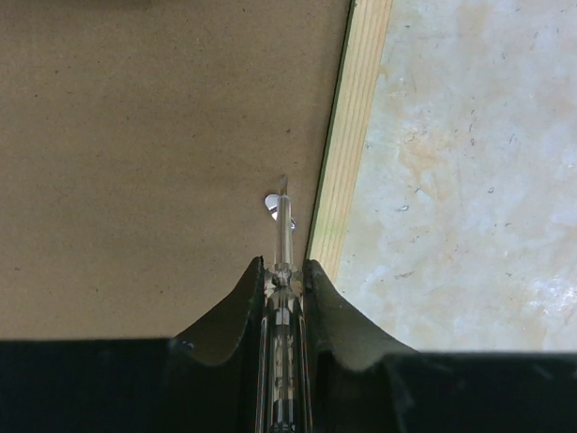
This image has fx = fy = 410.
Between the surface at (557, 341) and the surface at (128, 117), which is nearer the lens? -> the surface at (128, 117)
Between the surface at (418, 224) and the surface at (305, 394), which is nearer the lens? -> the surface at (305, 394)
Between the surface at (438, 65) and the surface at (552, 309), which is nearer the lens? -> the surface at (438, 65)
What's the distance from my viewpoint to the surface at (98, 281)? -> 20.8 centimeters
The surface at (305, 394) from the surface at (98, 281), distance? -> 15.5 centimeters
